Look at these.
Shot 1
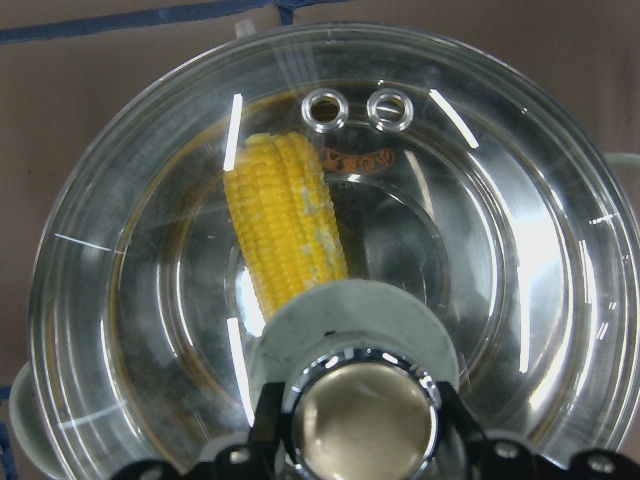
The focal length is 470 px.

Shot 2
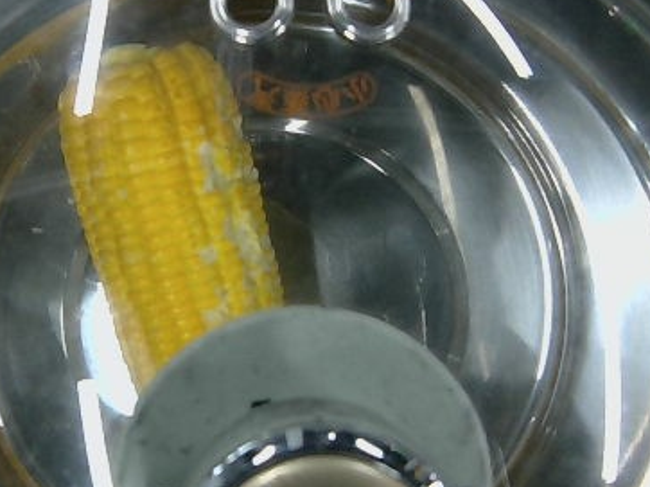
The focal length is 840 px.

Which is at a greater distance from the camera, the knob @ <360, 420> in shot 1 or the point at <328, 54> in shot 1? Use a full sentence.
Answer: When the knob @ <360, 420> in shot 1 and the point at <328, 54> in shot 1 are compared by camera distance, the farther is the point at <328, 54> in shot 1.
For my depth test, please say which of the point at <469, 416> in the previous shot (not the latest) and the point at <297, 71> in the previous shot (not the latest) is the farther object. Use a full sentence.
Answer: For the point at <469, 416> in the previous shot (not the latest) versus the point at <297, 71> in the previous shot (not the latest), the deeper object is the point at <297, 71> in the previous shot (not the latest).
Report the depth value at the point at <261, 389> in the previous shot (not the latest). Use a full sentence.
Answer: The camera's distance to the point at <261, 389> in the previous shot (not the latest) comes out to 15.9 centimeters.
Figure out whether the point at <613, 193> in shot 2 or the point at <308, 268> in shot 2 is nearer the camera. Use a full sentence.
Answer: Looking at the point at <308, 268> in shot 2 and the point at <613, 193> in shot 2, what sits nearer the lens is the point at <613, 193> in shot 2.
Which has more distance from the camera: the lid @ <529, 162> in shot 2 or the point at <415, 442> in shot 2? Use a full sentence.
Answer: Between the point at <415, 442> in shot 2 and the lid @ <529, 162> in shot 2, the one lying at greater depth is the lid @ <529, 162> in shot 2.
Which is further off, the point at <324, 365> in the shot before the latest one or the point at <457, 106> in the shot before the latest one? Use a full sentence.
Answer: For the point at <324, 365> in the shot before the latest one versus the point at <457, 106> in the shot before the latest one, the deeper object is the point at <457, 106> in the shot before the latest one.
